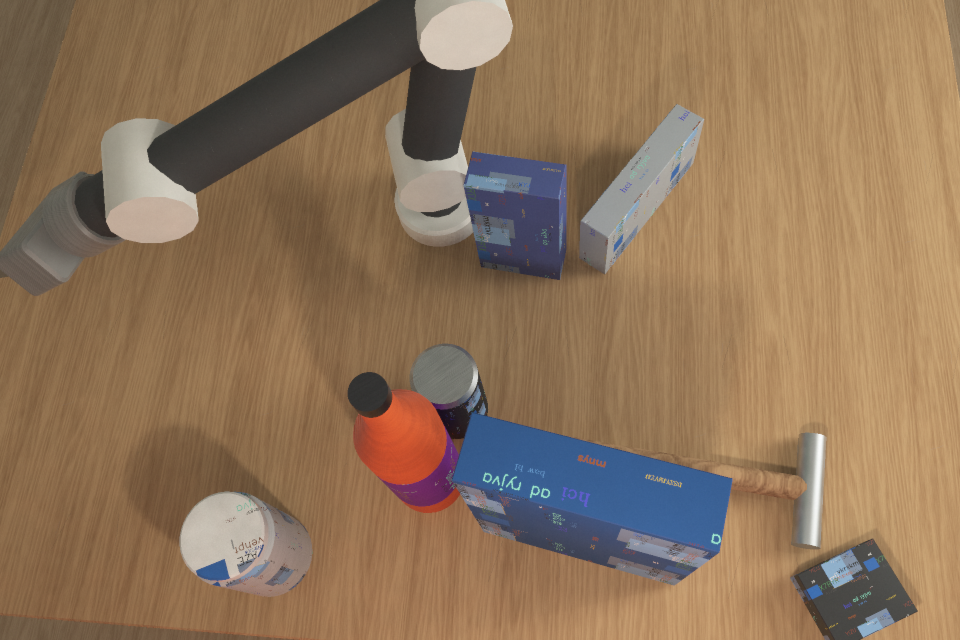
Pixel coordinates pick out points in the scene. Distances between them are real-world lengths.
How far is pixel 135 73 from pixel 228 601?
2.311 ft

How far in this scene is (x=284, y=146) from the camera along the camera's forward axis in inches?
42.07

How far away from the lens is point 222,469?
0.917 m

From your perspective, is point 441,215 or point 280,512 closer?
point 280,512

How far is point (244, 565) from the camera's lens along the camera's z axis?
730 mm

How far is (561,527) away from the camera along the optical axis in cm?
68.5

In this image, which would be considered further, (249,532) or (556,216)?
(556,216)

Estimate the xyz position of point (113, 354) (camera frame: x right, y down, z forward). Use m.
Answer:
(-0.424, 0.040, 0.982)

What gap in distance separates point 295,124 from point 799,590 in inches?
25.04

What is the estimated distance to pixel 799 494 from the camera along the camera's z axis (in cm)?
82.9

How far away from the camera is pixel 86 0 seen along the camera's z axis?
1194 millimetres

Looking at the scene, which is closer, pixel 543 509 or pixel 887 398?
pixel 543 509

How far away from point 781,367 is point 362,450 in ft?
1.529

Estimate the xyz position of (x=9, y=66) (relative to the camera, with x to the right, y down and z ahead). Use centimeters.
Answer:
(-114.8, -61.8, 206.9)

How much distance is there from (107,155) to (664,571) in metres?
0.621

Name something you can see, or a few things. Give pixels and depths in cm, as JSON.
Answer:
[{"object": "box", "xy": [591, 499], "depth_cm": 60.6}]

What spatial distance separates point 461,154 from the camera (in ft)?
2.920

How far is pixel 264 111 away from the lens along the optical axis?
72.4cm
